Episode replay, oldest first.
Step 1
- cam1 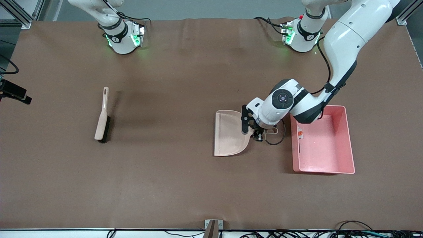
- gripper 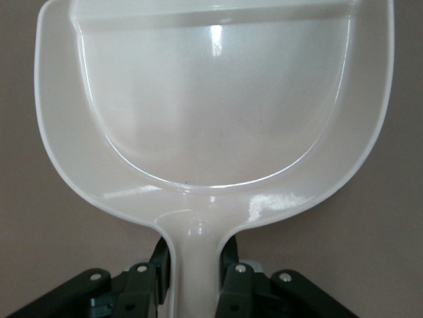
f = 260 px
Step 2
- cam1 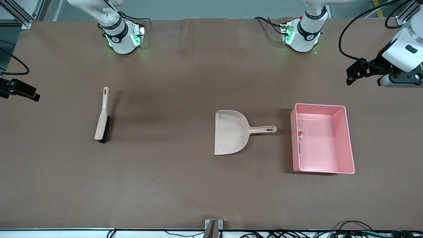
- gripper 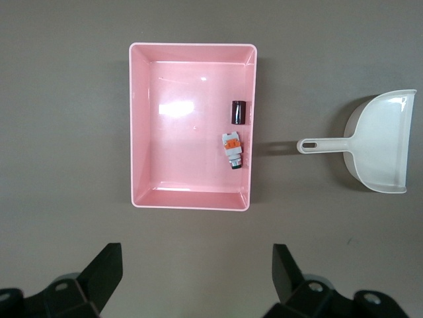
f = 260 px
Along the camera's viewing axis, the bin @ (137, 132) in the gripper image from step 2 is 20.9 in out.
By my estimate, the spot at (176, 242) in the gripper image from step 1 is 5.5 in from the camera.
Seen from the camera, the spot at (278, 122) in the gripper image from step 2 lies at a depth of 23.3 in.
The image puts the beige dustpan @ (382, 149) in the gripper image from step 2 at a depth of 23.3 in.
